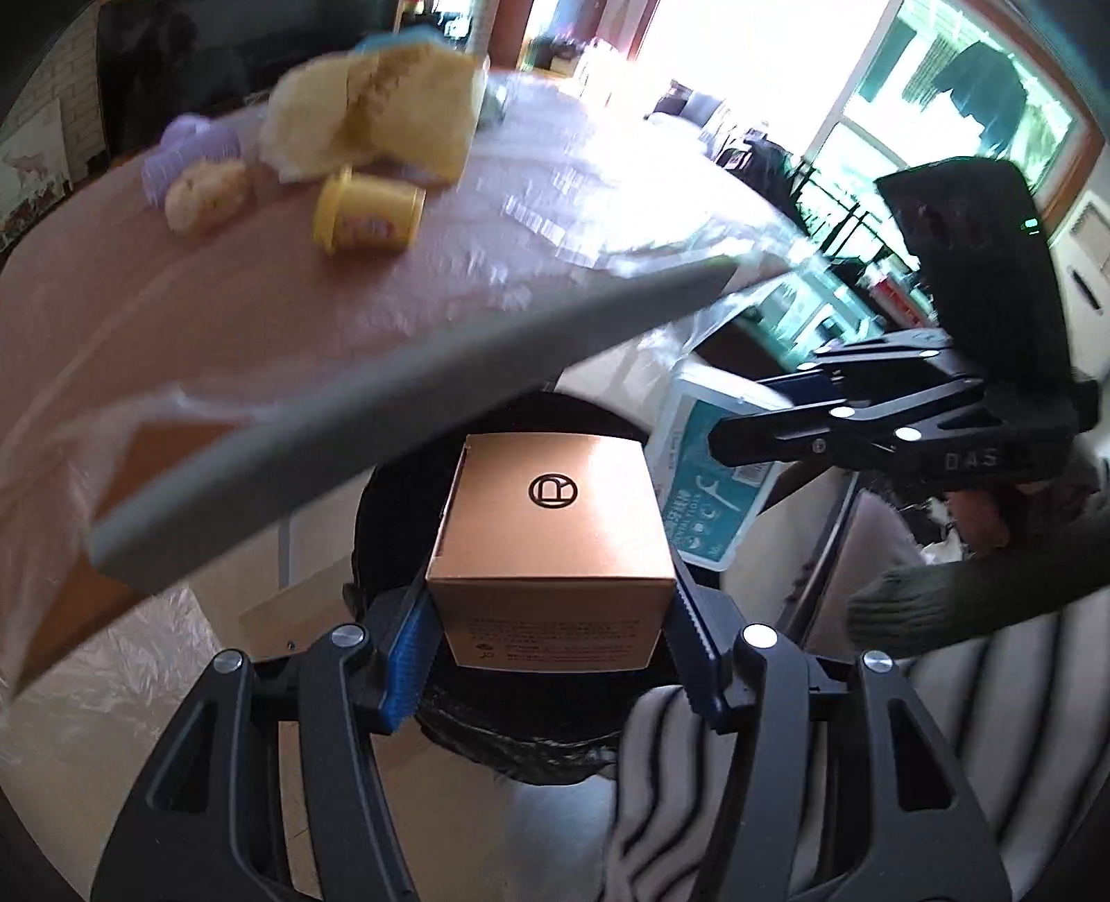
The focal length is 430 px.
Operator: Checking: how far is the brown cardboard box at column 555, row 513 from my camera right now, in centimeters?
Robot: Depth: 10.7 centimeters.
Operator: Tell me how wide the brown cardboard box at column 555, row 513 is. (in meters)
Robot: 0.056 meters wide.
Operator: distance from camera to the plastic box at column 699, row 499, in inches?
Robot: Around 7.0 inches.
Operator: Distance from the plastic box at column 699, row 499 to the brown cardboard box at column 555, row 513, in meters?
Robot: Just about 0.094 meters.
